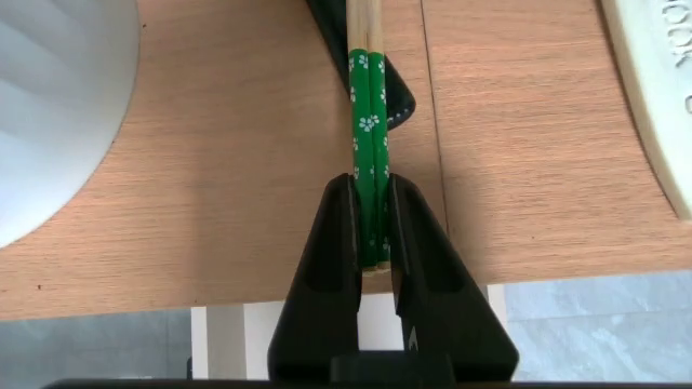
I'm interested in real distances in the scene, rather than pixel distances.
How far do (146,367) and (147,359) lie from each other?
0.021 meters

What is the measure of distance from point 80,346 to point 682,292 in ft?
4.831

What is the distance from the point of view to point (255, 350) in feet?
1.695

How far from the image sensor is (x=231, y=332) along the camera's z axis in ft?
1.568

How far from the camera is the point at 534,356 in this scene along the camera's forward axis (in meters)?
0.822

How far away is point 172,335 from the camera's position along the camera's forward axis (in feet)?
2.881

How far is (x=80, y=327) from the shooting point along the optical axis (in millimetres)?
887

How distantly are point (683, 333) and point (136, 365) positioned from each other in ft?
4.291

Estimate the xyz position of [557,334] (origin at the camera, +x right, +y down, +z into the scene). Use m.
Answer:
(0.506, 0.335, 0.827)

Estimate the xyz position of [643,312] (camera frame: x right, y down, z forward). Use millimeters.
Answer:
(706, 281, 819)

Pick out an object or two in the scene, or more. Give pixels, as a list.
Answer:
- black spoon (399, 99)

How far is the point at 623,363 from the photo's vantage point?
80.5 cm

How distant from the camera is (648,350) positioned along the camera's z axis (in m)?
0.805

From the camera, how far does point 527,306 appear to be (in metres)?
0.843

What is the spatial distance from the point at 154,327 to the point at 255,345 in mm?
515
